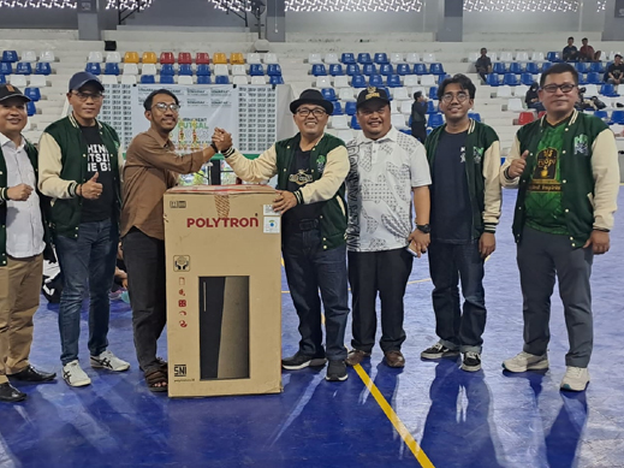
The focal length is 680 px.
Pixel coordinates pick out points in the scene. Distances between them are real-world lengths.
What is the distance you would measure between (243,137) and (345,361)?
6686mm

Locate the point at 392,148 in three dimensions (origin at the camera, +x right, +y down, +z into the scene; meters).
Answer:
(0.49, -0.52, 4.13)

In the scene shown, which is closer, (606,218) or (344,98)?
(606,218)

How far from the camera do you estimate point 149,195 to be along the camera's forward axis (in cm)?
384

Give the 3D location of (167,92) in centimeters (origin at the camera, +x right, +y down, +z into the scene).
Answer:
(-83, -82, 389)

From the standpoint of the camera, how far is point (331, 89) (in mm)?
16628

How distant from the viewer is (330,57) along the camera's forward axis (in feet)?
61.1

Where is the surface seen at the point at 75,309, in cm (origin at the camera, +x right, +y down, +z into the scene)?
(-141, 45, 401)

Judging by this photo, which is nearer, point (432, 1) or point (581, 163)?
point (581, 163)

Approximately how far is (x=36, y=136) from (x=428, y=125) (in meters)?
8.75

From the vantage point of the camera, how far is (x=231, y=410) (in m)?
3.67

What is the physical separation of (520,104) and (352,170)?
1461cm

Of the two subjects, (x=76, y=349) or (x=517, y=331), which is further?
(x=517, y=331)

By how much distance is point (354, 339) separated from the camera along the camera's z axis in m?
4.47

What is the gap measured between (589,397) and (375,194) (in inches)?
65.9

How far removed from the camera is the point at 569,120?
397cm

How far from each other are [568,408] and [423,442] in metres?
0.94

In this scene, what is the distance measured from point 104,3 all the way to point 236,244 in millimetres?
18133

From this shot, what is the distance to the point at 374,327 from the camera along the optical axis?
4.40 meters

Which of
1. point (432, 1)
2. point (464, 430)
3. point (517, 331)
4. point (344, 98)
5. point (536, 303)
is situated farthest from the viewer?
point (432, 1)

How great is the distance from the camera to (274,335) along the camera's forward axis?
388cm

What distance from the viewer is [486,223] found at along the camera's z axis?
4.18m

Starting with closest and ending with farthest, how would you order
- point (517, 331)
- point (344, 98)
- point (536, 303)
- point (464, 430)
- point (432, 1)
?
point (464, 430) → point (536, 303) → point (517, 331) → point (344, 98) → point (432, 1)
